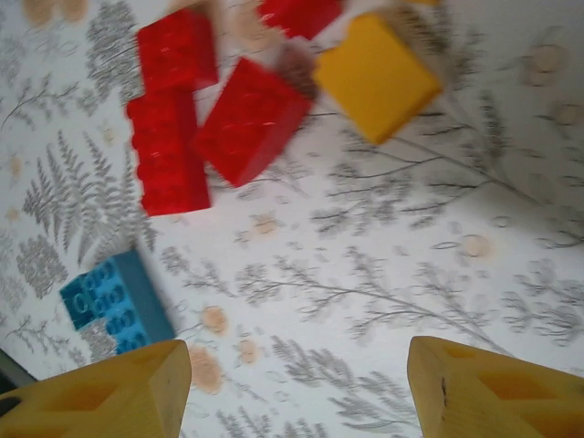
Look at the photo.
Starting at the red lego at pixel (258, 111) in the picture, which direction, left or right, leads horizontally to the blue lego at pixel (114, 292)?
A) right
B) left

B) left

Suppose the yellow lego at pixel (371, 73) stays put and the blue lego at pixel (114, 292) is blown away from it. Would the blue lego at pixel (114, 292) drift to the right in the photo?
A) no
B) yes

A) no

In 'the yellow lego at pixel (371, 73) is ___ the camera than the blue lego at pixel (114, 292)', which phrase, closer to or farther from, would make the sentence wrong?
A) closer to
B) farther from

B) farther from

Sliding the red lego at pixel (258, 111) straight sideways in the image until it meets the yellow lego at pixel (371, 73), which direction would it travel: right or left?
A) left
B) right

B) right

Compared with the blue lego at pixel (114, 292), does the yellow lego at pixel (371, 73) need the focus ring turned more toward infinity?
A) yes
B) no

B) no

